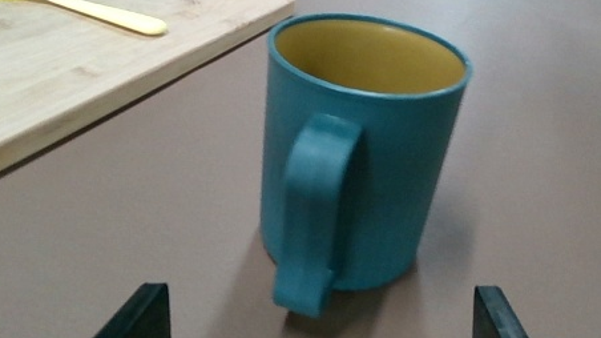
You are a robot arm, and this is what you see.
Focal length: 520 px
[request] Would you say the cup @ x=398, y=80 is left or right of the gripper?
A. left
B. right
[reply] B. right
[request] How deep is the cup relative to the fingertips, in the gripper's pointing direction?
A. 3 inches
B. 5 inches
C. 1 inch
D. 2 inches
[reply] A. 3 inches
